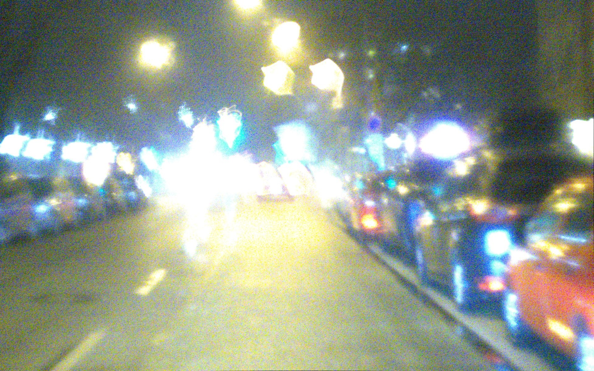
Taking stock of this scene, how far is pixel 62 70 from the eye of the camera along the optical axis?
4236 centimetres

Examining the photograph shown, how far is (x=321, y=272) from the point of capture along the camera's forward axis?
51.7 ft

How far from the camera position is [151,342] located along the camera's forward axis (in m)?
9.52

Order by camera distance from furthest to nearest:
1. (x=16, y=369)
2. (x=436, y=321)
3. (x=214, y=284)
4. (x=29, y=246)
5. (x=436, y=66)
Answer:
(x=436, y=66), (x=29, y=246), (x=214, y=284), (x=436, y=321), (x=16, y=369)

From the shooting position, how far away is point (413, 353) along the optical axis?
8756 mm

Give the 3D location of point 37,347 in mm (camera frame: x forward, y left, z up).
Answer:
(9051, 2199, -1411)

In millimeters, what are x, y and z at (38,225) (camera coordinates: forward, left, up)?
(23041, 5581, -949)

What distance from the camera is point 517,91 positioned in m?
35.9

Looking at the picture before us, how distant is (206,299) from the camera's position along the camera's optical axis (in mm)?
12350

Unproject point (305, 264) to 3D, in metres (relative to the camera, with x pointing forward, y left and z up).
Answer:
(17.06, -0.17, -1.32)

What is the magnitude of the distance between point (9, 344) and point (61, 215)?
54.5 ft

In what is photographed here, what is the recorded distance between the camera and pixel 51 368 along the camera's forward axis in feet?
26.7

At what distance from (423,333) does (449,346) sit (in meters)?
0.57

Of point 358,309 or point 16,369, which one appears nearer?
point 16,369

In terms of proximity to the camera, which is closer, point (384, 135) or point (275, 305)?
point (275, 305)

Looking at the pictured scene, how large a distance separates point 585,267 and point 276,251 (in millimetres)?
13007

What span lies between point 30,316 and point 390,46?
922 inches

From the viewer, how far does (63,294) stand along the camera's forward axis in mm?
12515

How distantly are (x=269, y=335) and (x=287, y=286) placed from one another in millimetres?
3751

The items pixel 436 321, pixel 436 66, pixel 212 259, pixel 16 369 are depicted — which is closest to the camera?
pixel 16 369

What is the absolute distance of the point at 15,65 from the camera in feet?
129

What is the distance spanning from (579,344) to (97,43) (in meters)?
37.1
